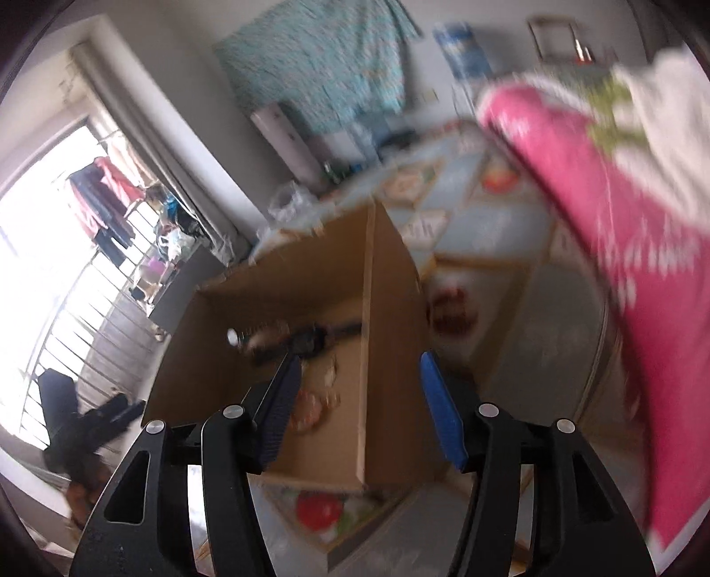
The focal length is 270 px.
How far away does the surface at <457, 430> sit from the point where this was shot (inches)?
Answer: 2.8 inches
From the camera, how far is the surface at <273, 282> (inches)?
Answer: 13.5 inches
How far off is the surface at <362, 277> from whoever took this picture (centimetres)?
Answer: 32.4 centimetres
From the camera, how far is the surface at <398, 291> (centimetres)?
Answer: 22.0 centimetres
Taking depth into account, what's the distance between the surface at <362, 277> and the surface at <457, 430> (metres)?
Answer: 0.260 metres
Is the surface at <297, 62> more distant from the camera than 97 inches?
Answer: no
